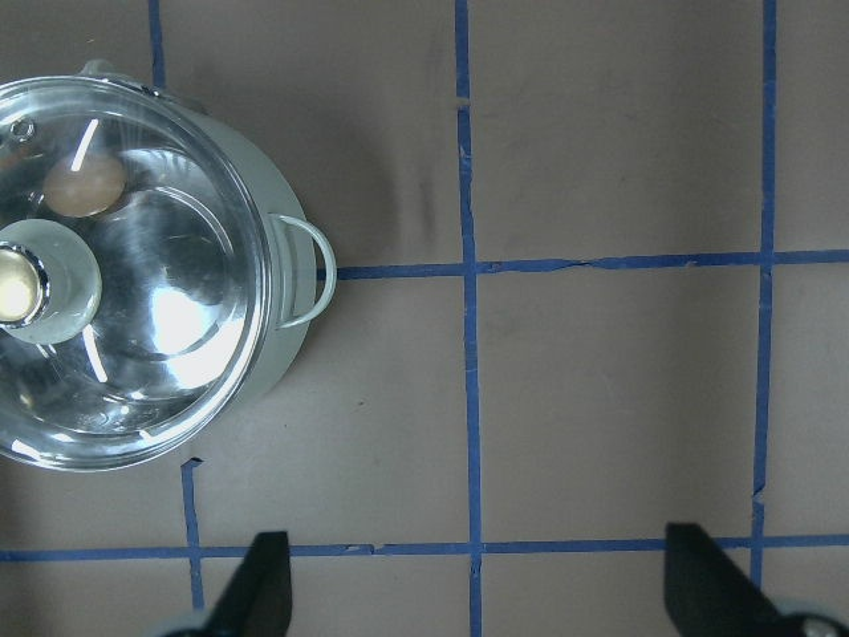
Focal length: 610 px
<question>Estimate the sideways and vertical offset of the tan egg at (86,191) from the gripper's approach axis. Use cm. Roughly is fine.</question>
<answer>left 25 and up 12</answer>
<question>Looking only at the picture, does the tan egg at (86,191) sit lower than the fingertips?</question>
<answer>no</answer>
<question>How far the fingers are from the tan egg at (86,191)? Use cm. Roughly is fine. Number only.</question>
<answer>40</answer>
